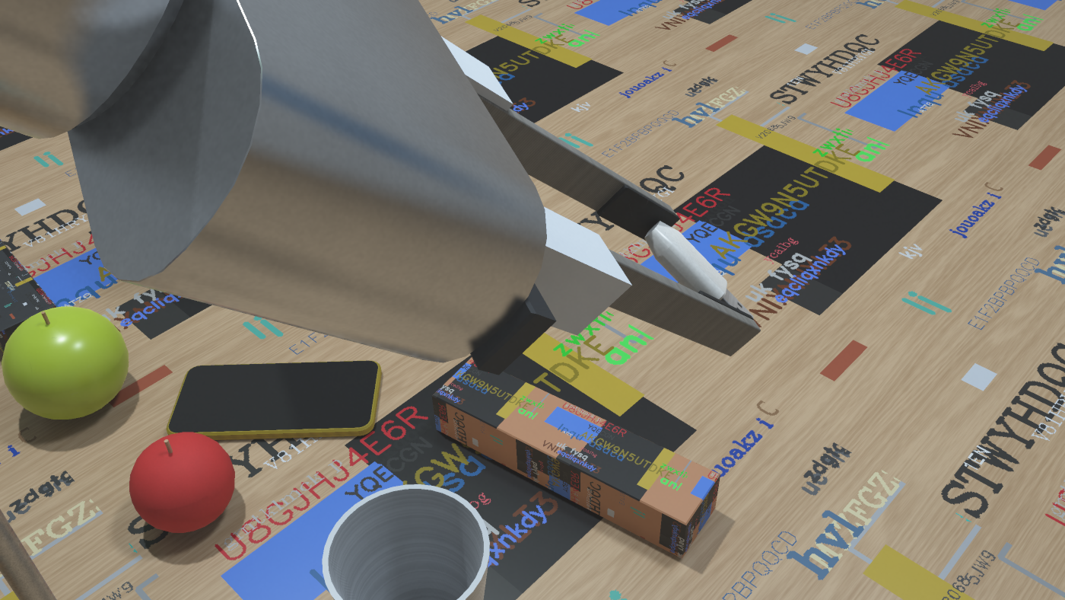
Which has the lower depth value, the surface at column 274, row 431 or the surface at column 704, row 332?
the surface at column 704, row 332

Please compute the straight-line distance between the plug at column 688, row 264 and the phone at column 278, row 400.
19.6 inches

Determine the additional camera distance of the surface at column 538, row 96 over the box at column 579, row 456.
16.7 inches

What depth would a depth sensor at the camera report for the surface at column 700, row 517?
23.4 inches

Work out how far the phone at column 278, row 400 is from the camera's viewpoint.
27.3 inches

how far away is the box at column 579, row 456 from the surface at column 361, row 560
6.1 inches

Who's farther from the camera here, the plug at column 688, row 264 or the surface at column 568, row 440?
the surface at column 568, row 440

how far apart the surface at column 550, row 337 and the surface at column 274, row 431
8.5 inches

